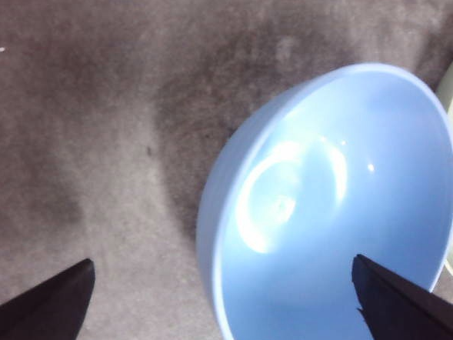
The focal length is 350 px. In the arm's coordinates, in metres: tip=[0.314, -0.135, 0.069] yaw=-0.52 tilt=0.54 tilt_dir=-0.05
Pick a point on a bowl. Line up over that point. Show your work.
Bowl: pixel (334, 212)
Going straight down, the gripper lands at: (178, 233)
Error right in the image ~ 0.091 m
Error up in the image ~ 0.002 m
Image right, in the arm's axes = (cos(yaw), sin(yaw)) = (cos(-0.52), sin(-0.52)) = (0.868, -0.497)
Image up, in the arm's axes = (-sin(yaw), cos(yaw)) = (0.497, 0.868)
Move = error right * image right + error up * image up = 0.091 * (0.868, -0.497) + 0.002 * (0.497, 0.868) = (0.080, -0.043) m
Target = tip + move = (0.314, -0.135) + (0.080, -0.043) = (0.394, -0.178) m
Distance to move = sqrt(0.080**2 + (-0.043)**2) = 0.091 m
Lined up before moving (within 0.02 m)? 0.091 >= 0.02, so no
